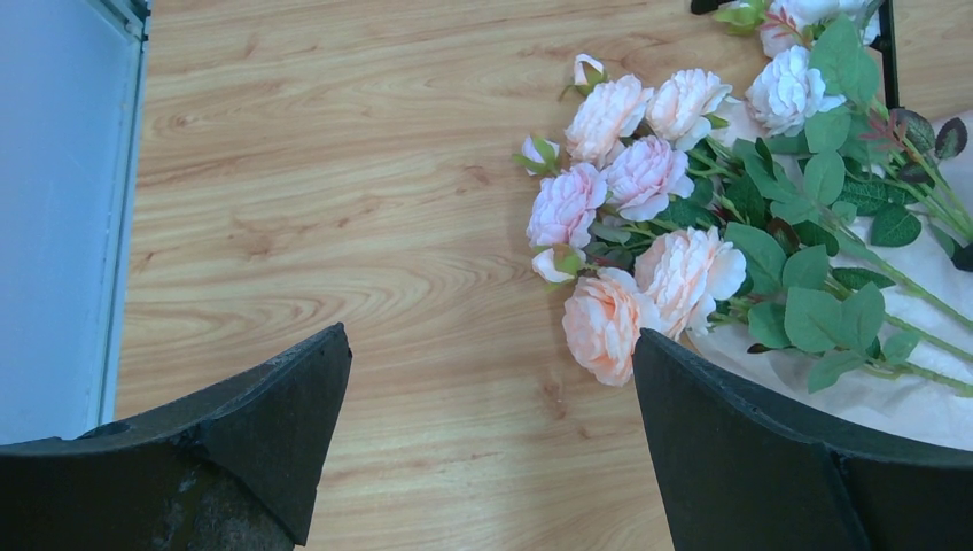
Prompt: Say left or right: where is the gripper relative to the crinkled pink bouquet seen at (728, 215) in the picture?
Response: left

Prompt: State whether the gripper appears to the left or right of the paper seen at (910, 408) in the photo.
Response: left

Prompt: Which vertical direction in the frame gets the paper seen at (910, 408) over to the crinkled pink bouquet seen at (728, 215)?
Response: up

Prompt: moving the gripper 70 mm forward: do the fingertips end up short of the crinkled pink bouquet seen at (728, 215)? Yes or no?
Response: yes

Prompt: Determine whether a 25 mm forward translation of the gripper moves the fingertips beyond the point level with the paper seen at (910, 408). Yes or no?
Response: no

